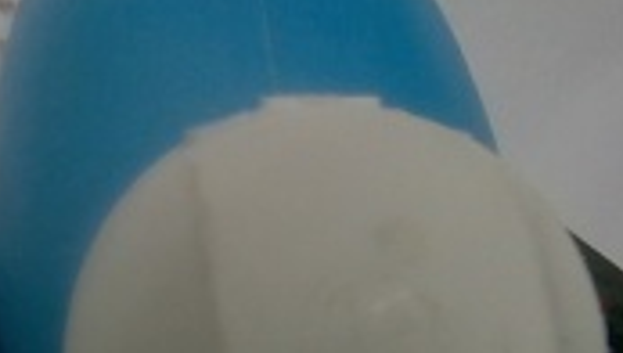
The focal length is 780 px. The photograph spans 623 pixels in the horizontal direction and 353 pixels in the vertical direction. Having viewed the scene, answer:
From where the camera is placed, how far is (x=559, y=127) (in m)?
0.261

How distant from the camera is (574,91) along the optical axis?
0.262 m

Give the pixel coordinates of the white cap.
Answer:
[333,351]

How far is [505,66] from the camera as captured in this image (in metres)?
0.257

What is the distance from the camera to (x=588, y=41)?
0.264 metres

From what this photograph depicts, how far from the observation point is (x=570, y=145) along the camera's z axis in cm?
26.2
